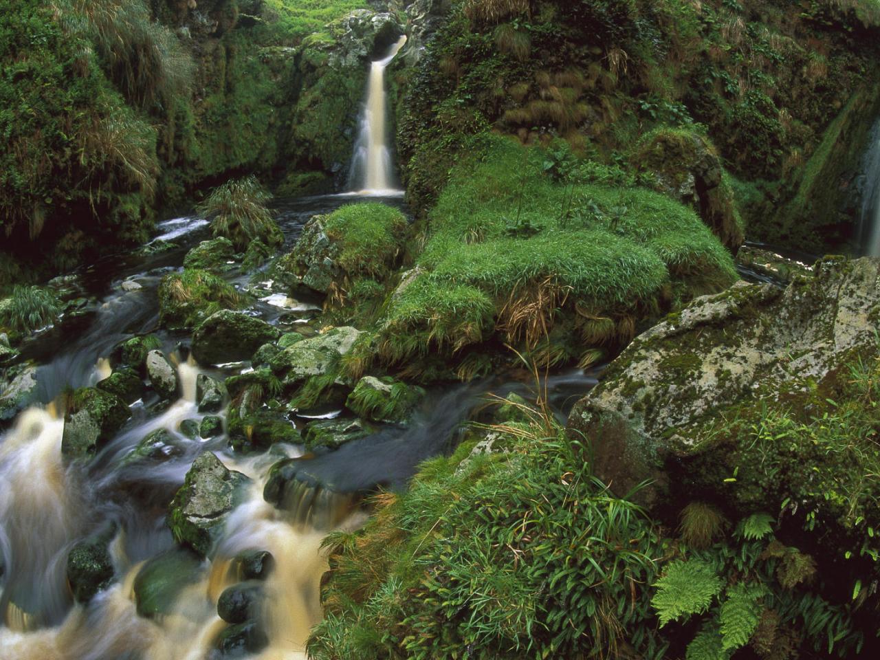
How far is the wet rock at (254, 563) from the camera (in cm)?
465.2
